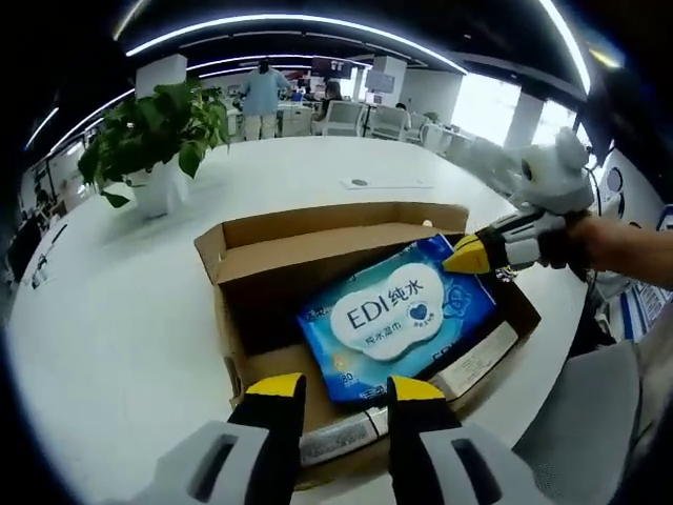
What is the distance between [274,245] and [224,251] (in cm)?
6.9

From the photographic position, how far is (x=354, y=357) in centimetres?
17.0

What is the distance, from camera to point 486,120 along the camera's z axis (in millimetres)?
3040

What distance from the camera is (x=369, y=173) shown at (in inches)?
23.49

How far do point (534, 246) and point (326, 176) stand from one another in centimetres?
51.2

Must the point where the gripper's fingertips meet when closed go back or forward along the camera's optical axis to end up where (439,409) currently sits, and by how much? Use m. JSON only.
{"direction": "back", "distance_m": 0.049}

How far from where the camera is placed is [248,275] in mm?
163

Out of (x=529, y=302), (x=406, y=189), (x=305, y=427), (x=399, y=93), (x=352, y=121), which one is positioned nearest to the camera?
(x=305, y=427)

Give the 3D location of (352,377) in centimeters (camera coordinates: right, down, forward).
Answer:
(0.5, 8.3, 16.7)

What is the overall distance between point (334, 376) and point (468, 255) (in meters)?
0.16

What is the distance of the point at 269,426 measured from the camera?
0.202 feet

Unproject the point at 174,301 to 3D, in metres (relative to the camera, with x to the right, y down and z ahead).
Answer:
(-0.230, 0.036, 0.228)

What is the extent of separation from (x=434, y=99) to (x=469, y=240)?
19.014ft

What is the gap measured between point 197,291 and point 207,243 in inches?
4.66

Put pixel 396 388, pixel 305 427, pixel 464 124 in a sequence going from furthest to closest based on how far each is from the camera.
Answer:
1. pixel 464 124
2. pixel 305 427
3. pixel 396 388

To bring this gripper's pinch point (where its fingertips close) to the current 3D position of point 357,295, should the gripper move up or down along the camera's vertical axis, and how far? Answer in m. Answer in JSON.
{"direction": "up", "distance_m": 0.032}

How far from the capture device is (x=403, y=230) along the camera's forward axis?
11.21 inches

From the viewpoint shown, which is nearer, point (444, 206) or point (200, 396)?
point (200, 396)

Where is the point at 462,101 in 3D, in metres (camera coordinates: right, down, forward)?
(2.553, -3.826, 3.270)

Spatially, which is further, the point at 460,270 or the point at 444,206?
the point at 444,206

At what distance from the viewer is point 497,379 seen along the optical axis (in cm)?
21.1

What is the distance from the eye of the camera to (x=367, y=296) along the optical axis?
193mm

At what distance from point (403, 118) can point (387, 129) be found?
12.23 inches

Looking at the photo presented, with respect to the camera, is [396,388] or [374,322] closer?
[396,388]

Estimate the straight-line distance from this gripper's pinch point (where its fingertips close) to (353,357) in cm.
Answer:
4.9

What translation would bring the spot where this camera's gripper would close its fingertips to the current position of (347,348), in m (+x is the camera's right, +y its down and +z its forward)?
(0.003, 0.010, 0.049)

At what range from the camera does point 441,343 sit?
170mm
